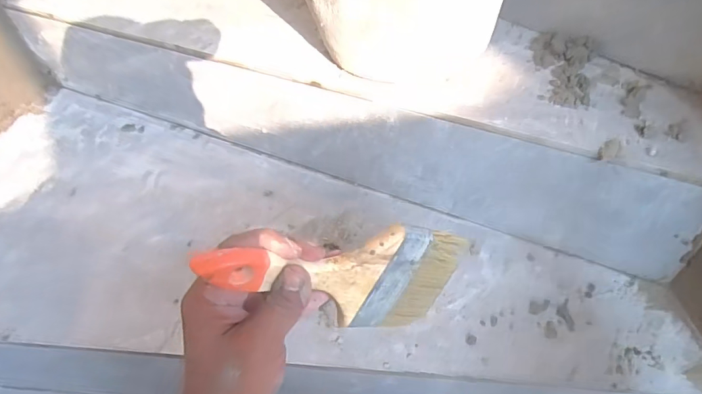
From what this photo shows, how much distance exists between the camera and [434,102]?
462 millimetres

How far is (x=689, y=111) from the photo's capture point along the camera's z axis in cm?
41.6

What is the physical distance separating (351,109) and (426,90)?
3.77 inches

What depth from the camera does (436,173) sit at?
20.54 inches

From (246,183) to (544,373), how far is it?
436 millimetres

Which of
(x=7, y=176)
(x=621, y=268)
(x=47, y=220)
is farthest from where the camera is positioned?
(x=7, y=176)

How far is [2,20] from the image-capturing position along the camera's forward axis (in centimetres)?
76.4

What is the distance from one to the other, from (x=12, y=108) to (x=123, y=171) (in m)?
0.29

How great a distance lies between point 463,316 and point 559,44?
32.3 centimetres

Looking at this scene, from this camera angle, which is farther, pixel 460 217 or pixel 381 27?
pixel 460 217

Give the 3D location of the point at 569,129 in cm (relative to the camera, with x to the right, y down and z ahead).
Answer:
(21.2, -6.5, 42.0)

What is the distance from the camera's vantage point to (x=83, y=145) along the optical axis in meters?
0.73

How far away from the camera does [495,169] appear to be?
18.77 inches

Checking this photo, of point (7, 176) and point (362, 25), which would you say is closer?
point (362, 25)

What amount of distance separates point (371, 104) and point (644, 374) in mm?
388

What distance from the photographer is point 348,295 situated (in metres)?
0.34

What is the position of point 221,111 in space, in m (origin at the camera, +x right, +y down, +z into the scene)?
(-0.179, -0.120, 0.649)

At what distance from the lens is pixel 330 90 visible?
0.52 metres

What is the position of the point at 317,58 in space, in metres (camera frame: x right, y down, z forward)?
(-0.039, -0.167, 0.551)

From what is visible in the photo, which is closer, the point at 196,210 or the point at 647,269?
the point at 647,269

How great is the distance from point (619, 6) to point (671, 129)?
146 millimetres

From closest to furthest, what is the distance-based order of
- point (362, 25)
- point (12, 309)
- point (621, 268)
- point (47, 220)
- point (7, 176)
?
1. point (362, 25)
2. point (621, 268)
3. point (12, 309)
4. point (47, 220)
5. point (7, 176)

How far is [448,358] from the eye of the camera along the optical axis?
44.0 cm
